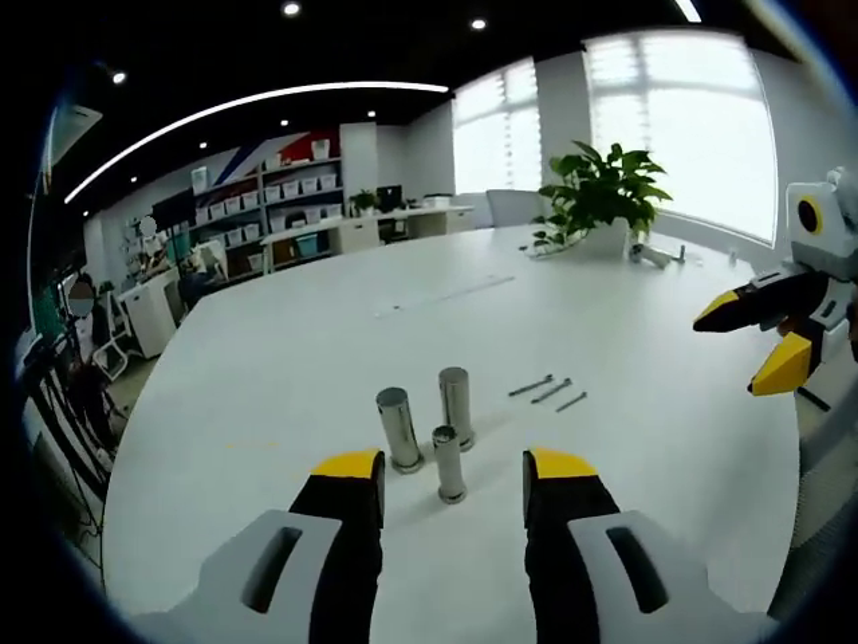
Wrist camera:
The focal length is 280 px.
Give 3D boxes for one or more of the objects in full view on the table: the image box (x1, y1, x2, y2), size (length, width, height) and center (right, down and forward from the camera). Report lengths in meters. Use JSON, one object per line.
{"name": "silver metal cylinder", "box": [432, 425, 467, 504], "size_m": [0.015, 0.012, 0.060], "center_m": [0.012, 0.086, 0.150]}
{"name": "silver metal cylinder", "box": [375, 388, 424, 474], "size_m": [0.021, 0.015, 0.064], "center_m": [-0.019, 0.075, 0.176]}

